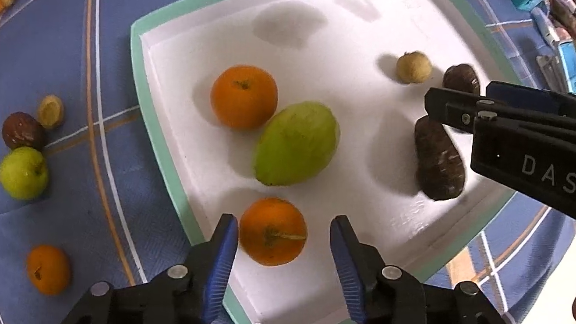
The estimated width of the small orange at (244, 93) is 37 mm.
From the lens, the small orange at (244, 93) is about 139 mm away.
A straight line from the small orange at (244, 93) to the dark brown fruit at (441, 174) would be 124 mm long.
